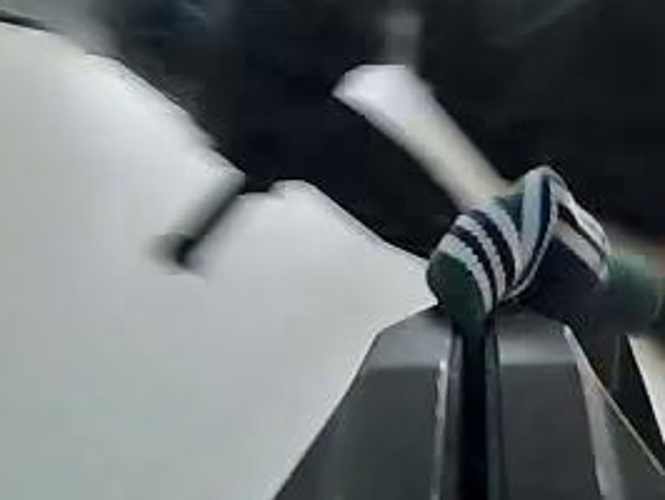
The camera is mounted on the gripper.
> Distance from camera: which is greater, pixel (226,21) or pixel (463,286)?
pixel (226,21)
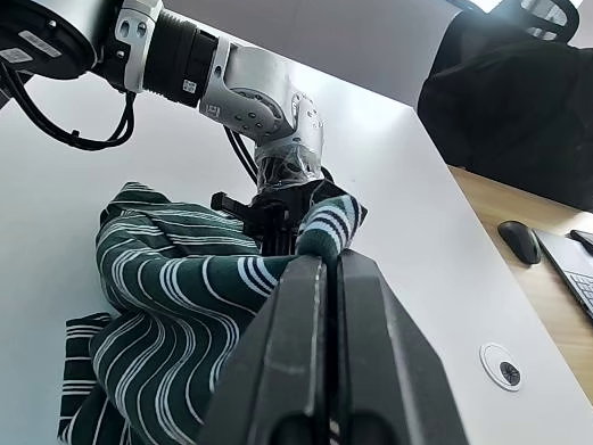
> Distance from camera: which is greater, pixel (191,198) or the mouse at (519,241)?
the mouse at (519,241)
